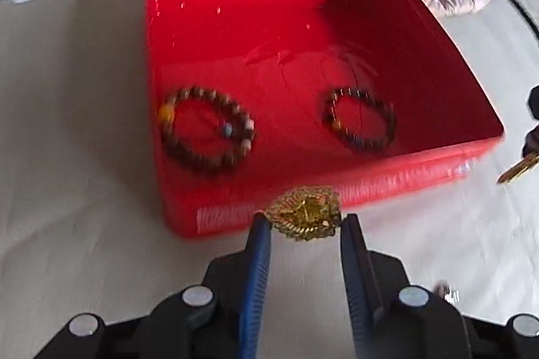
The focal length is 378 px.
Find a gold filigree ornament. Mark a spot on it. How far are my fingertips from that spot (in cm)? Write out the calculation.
Where the fingertips would meet: pixel (304, 234), depth ≈ 13.1 cm
Gold filigree ornament: pixel (307, 211), depth ≈ 12.9 cm
Ahead = object depth - fingertip depth = 12.9 - 13.1 = -0.2 cm
Right of the fingertips ≈ 0.1 cm
Down from the fingertips ≈ -0.9 cm
Distance = sqrt(ahead^2 + right^2 + down^2) = sqrt((-0.2)^2 + 0.1^2 + (-0.9)^2) = 0.9 cm
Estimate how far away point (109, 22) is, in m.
0.315
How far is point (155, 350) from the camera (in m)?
0.060
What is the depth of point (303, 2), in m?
0.384
